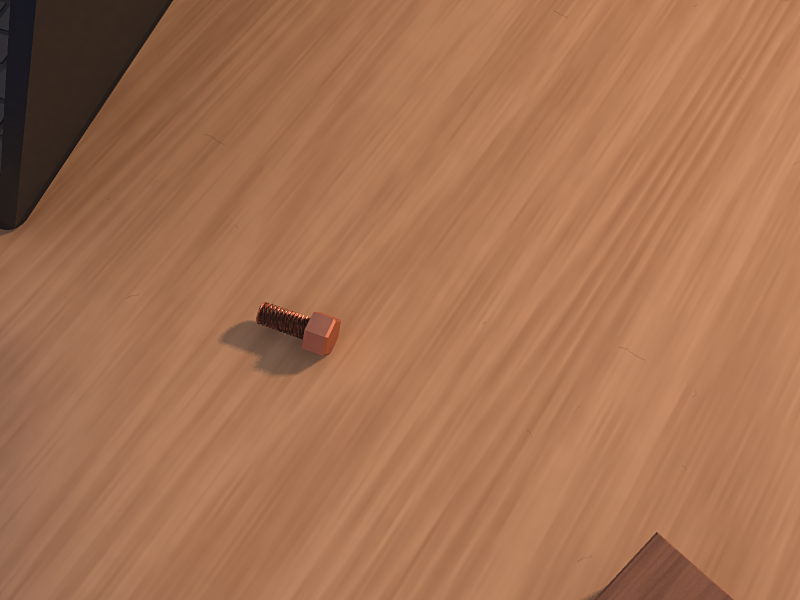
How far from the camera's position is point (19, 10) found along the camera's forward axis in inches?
12.26

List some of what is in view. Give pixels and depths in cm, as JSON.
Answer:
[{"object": "bolt", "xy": [302, 327], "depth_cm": 41.7}]

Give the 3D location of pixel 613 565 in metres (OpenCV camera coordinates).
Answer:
(0.078, 0.097, 0.378)

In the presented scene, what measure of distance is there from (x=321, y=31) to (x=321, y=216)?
0.368 ft

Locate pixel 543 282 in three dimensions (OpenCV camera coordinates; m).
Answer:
(0.061, -0.007, 0.439)

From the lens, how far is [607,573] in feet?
1.24

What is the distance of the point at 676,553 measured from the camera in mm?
328

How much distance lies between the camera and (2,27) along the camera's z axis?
0.50 m

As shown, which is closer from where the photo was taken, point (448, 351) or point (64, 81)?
point (64, 81)

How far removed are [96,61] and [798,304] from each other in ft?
1.02

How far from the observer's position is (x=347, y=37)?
1.680 feet

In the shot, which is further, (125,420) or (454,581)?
(125,420)

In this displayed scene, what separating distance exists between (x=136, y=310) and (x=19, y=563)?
4.38 inches

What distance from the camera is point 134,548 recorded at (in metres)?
0.38

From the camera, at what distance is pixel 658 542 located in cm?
33.0

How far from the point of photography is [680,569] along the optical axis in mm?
326

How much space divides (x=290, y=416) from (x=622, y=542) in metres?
0.14

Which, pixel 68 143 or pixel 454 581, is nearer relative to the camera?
pixel 454 581
